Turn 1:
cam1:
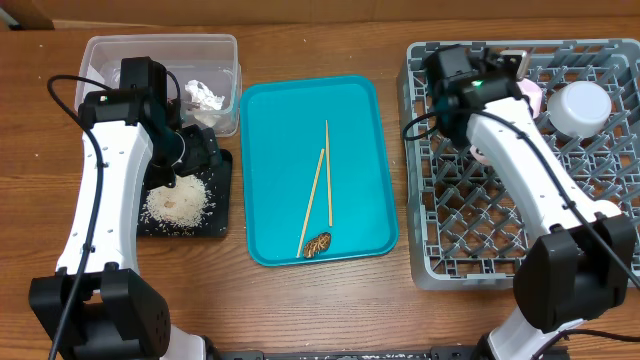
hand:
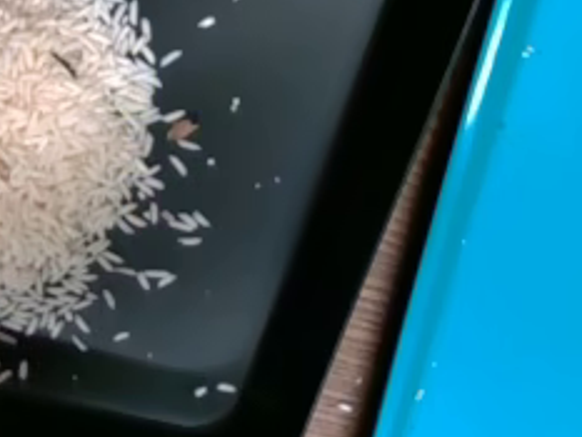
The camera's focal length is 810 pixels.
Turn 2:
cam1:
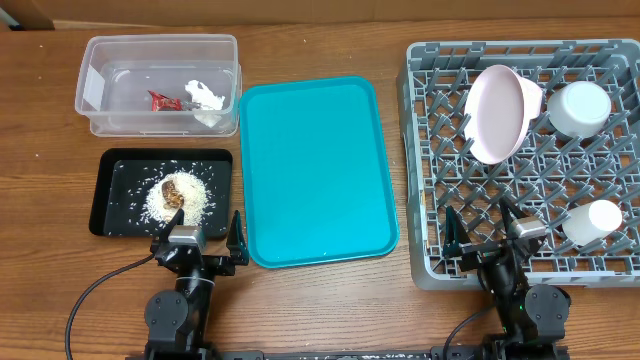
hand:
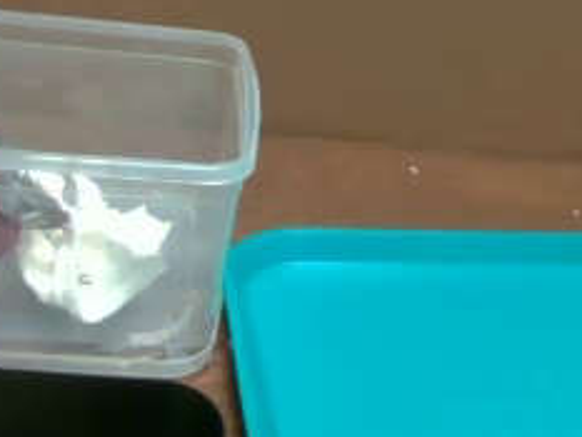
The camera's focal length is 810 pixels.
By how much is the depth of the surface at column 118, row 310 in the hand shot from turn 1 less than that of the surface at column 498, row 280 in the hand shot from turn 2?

22.6 cm.

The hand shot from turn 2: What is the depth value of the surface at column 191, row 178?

31.4 cm.

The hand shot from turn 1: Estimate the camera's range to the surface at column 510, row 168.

24.3 cm.

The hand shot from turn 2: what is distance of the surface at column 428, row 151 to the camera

62.9 cm.

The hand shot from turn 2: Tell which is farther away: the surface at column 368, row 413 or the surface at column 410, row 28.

The surface at column 410, row 28.

